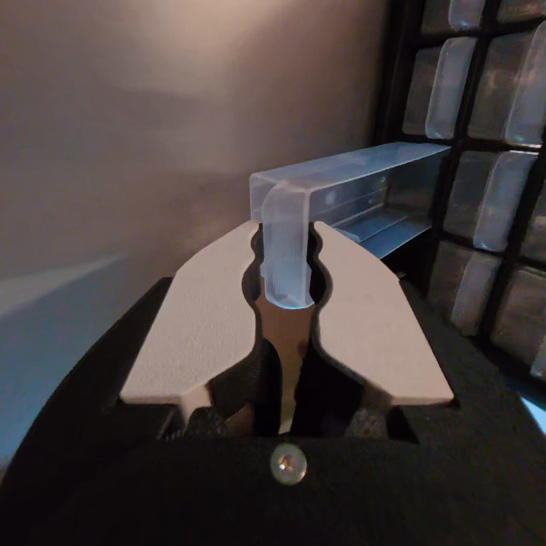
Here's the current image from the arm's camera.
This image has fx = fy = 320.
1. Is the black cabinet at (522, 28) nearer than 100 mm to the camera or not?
no
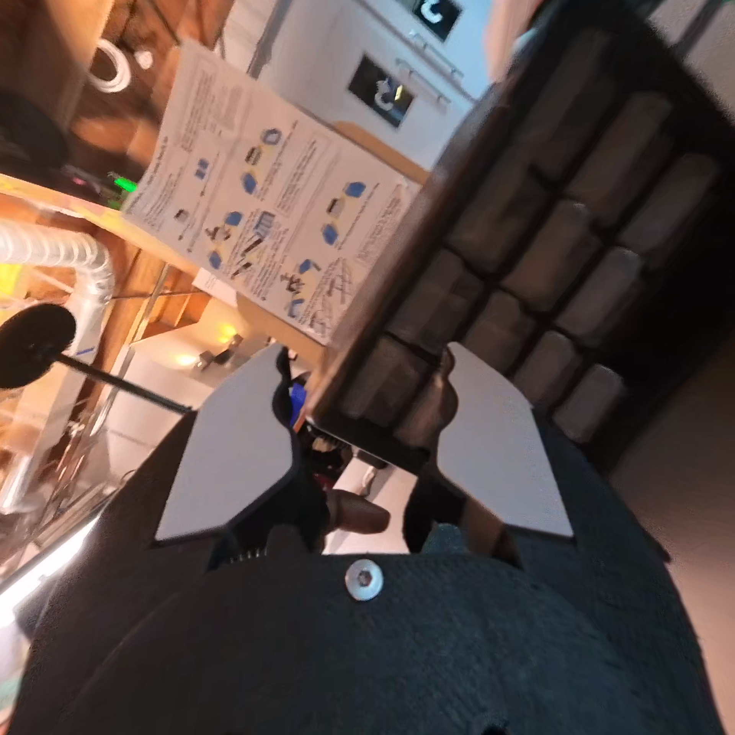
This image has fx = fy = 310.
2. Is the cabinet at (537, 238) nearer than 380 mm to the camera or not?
yes
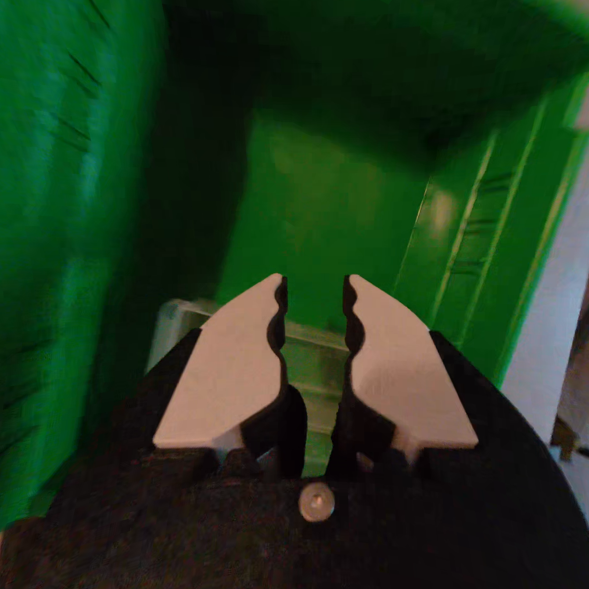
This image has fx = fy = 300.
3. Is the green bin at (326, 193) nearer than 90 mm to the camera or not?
no
